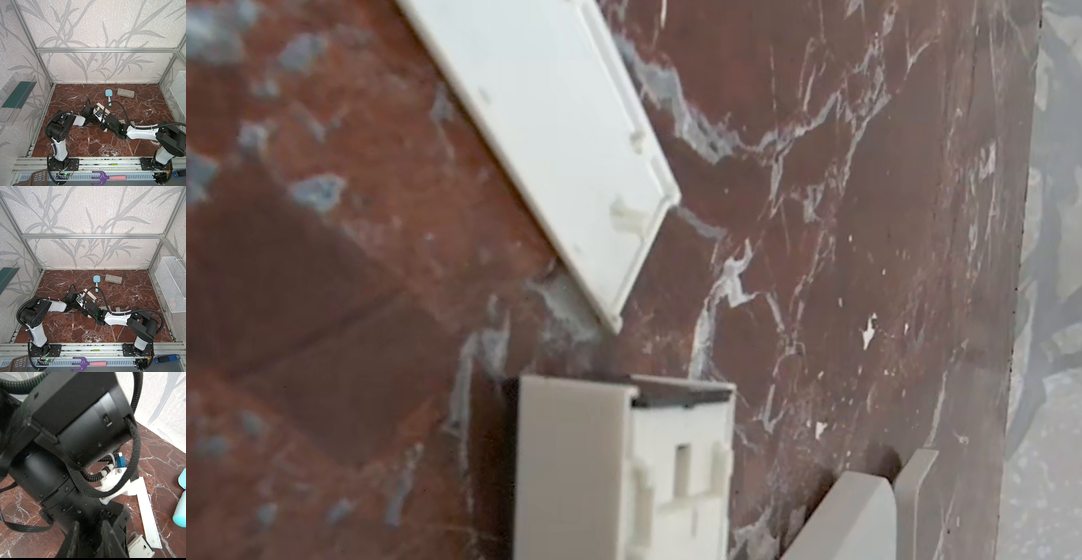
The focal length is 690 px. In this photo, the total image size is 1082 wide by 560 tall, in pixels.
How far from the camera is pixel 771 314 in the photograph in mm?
171

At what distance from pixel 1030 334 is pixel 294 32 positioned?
2.185 feet

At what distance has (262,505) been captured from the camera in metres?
0.065

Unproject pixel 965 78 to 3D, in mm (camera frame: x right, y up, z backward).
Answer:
(151, 82, -351)

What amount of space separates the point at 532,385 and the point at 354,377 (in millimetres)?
22

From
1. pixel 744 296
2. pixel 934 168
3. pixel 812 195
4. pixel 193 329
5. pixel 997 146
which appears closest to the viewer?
pixel 193 329

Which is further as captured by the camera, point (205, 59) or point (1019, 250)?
point (1019, 250)

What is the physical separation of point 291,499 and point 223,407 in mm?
12

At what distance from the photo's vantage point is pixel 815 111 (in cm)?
19.1

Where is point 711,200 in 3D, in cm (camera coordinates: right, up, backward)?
(1.5, 1.4, -14.5)

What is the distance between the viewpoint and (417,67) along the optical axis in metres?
0.084

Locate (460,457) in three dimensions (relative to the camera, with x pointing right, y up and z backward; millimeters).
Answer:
(-23, -22, -87)

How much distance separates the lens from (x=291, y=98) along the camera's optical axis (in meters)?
0.071

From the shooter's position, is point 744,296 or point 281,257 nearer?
point 281,257

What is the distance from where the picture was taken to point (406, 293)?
81 mm

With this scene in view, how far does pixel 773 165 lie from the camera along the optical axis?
0.170 metres

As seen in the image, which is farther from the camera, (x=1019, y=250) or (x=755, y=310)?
(x=1019, y=250)

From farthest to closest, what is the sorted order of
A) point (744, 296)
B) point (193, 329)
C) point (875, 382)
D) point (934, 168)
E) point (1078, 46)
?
point (1078, 46) → point (934, 168) → point (875, 382) → point (744, 296) → point (193, 329)

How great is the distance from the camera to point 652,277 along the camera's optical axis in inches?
4.99

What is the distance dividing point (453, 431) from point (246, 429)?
0.027m

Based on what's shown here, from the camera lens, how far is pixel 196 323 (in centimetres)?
6.1

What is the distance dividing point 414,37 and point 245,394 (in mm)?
43

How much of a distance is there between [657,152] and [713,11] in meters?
0.037
